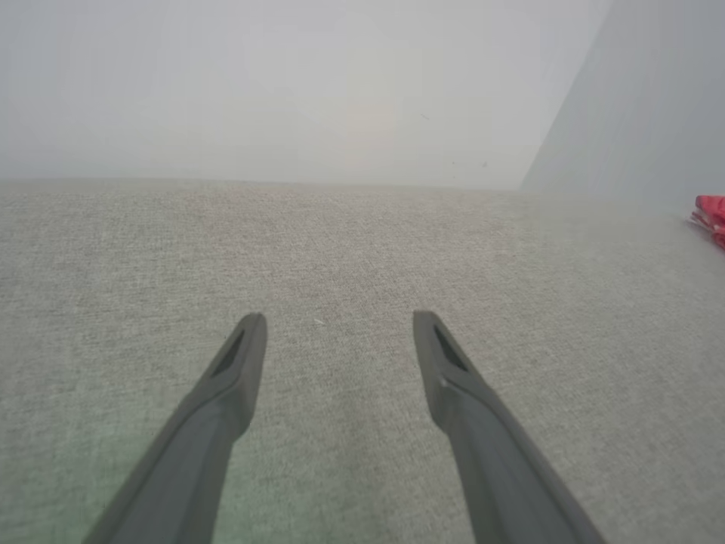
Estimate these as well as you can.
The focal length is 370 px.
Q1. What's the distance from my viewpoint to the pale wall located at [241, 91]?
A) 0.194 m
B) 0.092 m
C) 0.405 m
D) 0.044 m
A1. C

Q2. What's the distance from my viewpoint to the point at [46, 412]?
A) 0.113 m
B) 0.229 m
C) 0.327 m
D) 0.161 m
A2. A

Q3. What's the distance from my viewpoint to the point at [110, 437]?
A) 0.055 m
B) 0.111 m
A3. B

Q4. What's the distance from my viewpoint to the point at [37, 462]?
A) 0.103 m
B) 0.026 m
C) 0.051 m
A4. A

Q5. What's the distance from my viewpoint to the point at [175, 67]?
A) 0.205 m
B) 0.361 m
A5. B

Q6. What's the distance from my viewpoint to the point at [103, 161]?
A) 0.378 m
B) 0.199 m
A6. A

